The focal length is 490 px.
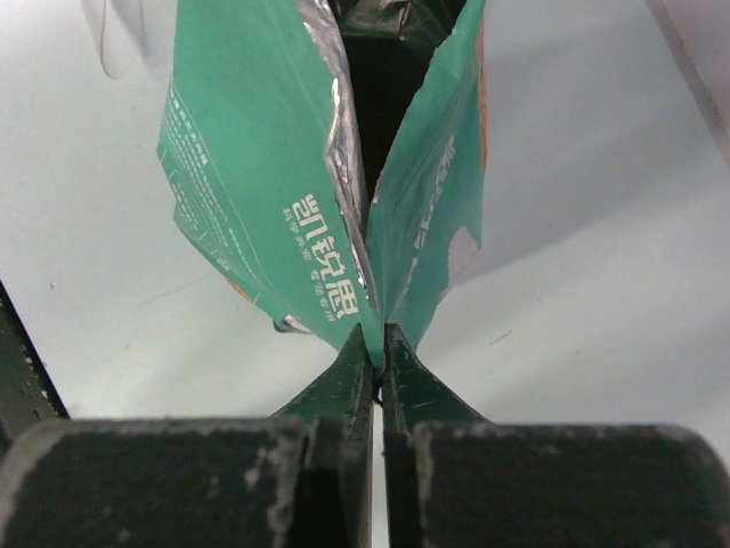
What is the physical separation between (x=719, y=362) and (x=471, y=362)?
27.4cm

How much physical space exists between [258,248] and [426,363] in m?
0.33

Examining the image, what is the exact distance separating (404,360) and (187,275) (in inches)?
15.41

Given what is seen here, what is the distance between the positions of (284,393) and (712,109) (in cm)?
55.0

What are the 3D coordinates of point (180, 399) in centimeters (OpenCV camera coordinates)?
(-16.9, 11.5, 45.5)

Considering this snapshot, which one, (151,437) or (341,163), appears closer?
(151,437)

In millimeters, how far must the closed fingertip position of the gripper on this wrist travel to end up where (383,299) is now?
11

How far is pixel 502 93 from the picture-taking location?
49.9 centimetres

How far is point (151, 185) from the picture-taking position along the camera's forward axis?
0.46 meters

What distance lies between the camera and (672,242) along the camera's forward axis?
510mm

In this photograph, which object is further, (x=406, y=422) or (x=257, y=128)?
(x=257, y=128)

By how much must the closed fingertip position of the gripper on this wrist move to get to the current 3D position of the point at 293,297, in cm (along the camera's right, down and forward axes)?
(-2.9, -1.0, 2.6)

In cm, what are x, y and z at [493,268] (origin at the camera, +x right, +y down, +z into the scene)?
(12.9, -0.5, 48.9)

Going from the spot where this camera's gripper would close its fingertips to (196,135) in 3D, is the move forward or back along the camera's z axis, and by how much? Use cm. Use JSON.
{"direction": "forward", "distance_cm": 3.1}

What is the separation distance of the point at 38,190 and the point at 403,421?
491mm

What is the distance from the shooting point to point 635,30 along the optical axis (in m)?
0.52

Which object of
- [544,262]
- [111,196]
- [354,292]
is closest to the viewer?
[354,292]

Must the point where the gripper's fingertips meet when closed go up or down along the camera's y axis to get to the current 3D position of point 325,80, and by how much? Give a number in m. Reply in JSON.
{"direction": "up", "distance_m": 0.064}

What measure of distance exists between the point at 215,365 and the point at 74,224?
18.1 cm

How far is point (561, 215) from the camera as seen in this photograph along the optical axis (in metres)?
0.50

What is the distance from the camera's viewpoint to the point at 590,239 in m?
0.50

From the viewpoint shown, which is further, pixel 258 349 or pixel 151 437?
pixel 258 349

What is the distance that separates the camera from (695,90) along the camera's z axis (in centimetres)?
52.5

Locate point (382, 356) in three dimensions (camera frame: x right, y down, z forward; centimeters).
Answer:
(0.4, 1.9, 11.5)

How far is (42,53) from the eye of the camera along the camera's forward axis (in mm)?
458

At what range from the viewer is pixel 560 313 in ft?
1.62

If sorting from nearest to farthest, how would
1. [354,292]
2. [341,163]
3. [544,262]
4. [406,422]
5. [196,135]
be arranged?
[406,422] < [341,163] < [354,292] < [196,135] < [544,262]
